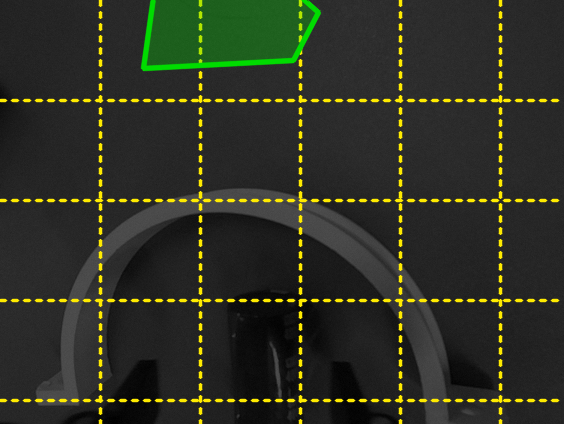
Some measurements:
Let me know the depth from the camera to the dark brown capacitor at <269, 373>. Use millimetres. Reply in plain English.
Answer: Around 146 millimetres.
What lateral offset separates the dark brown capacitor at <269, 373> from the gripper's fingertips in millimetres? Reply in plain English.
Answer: Maybe 10 millimetres right.
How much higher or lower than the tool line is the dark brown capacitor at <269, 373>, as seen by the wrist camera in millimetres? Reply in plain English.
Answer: Around 16 millimetres up, I think.
